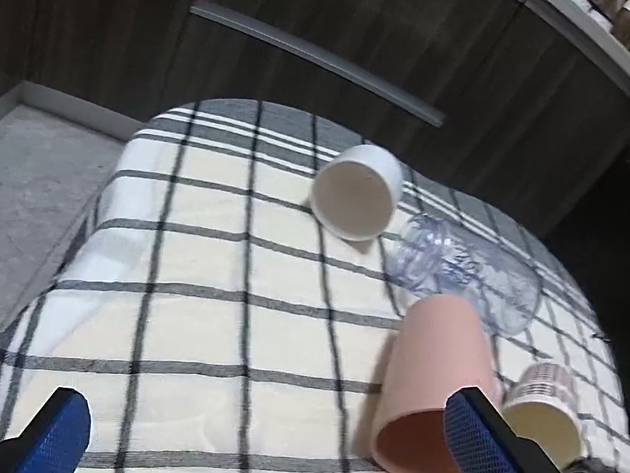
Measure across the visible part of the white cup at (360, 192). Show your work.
Real span ≈ 6.7 cm
Endpoints: (318, 171), (395, 210)
Apparent span = √((395 - 318)² + (210 - 171)²) = 86 px
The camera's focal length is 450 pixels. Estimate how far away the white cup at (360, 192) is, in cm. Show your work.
Distance from the camera = focal length · real span / apparent span = 450 · 6.7 / 86 = 35.1 cm
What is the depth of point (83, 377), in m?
0.208
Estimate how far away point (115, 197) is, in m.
0.299
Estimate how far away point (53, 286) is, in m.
0.237
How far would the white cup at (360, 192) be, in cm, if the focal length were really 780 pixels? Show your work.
Distance from the camera = focal length · real span / apparent span = 780 · 6.7 / 86 = 60.8 cm
